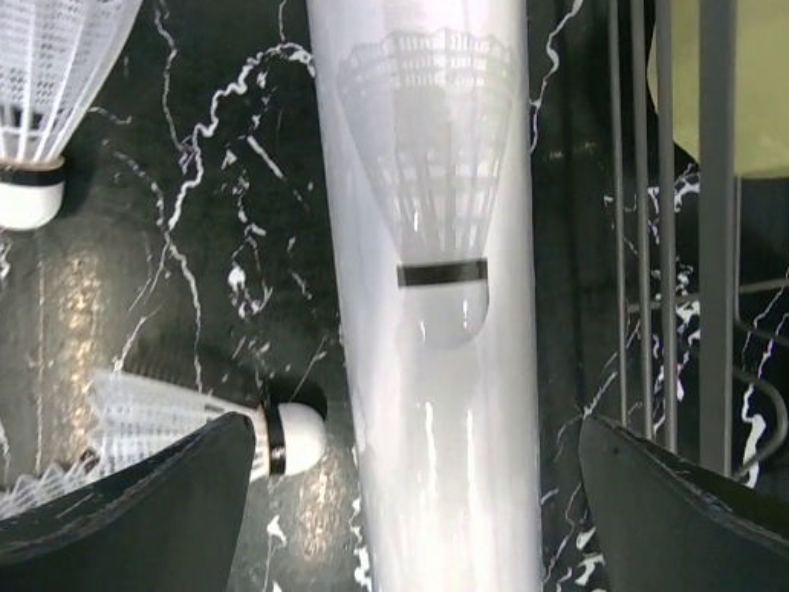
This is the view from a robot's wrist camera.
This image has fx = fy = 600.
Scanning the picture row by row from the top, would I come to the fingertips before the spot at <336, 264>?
No.
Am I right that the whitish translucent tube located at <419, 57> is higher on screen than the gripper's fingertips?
Yes.
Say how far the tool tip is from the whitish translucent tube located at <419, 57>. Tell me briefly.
3.8 inches in a straight line.
